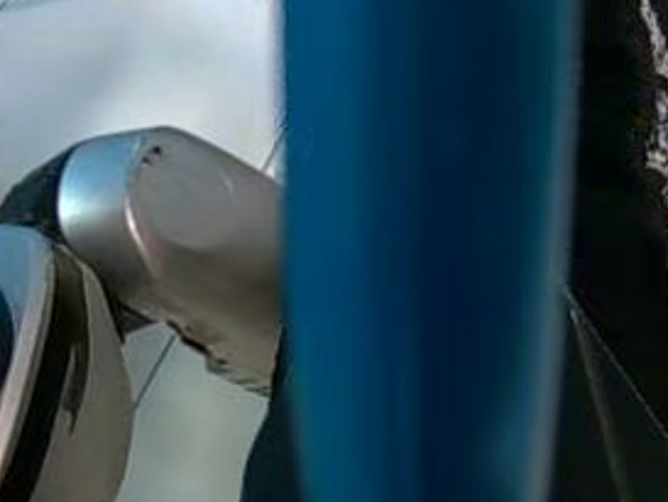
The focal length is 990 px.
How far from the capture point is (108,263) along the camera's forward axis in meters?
0.386

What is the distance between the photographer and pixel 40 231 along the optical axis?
0.367m

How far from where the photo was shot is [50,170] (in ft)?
1.373

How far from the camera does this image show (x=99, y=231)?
386 millimetres

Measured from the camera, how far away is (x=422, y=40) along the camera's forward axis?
5.7 cm

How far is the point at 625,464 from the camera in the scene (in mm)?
76

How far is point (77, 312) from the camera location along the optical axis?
32.5 centimetres
